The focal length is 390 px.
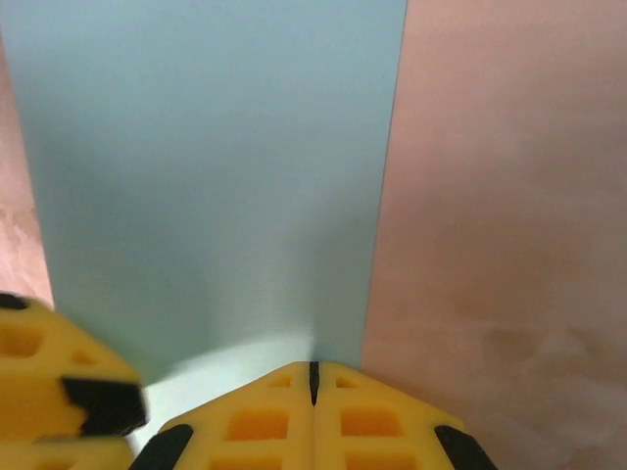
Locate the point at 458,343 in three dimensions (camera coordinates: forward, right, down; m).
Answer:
(0.073, 0.028, 0.020)

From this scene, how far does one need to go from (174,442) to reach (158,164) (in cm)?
7.1

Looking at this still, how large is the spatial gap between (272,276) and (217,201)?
0.023 metres

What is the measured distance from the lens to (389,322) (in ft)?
0.263

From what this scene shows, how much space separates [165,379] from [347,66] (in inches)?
4.42

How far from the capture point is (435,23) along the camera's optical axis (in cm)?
6.1

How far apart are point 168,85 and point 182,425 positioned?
0.077m

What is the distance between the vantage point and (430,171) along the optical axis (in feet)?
0.222

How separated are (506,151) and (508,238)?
14 mm

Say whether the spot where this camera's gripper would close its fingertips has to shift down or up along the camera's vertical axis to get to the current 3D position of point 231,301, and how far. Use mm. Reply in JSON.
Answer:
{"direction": "up", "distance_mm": 19}

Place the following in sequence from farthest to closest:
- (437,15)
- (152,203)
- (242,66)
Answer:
(152,203)
(242,66)
(437,15)

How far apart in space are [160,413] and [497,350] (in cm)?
11.4

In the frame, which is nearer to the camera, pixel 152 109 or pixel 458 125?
pixel 458 125

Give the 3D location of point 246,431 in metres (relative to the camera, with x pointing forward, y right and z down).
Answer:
(0.072, -0.013, 0.036)

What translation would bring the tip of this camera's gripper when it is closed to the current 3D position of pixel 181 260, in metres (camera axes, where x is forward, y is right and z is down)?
(0.016, -0.038, -0.029)

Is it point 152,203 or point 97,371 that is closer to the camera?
point 97,371

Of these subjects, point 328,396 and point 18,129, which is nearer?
point 328,396

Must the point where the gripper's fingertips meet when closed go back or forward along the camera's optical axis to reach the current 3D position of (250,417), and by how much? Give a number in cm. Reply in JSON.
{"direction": "back", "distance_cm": 2.2}

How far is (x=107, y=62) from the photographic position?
0.337 feet

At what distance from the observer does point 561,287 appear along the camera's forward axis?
6.1 cm

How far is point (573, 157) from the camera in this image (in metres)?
0.056

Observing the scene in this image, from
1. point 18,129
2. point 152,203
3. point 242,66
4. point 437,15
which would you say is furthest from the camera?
point 18,129

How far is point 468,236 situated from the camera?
0.067 metres

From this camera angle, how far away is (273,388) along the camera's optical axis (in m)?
0.077

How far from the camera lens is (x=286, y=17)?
0.242 ft

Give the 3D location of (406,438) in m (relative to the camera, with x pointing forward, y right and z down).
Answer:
(0.061, 0.015, 0.032)

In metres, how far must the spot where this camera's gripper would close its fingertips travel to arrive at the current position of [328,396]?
0.021
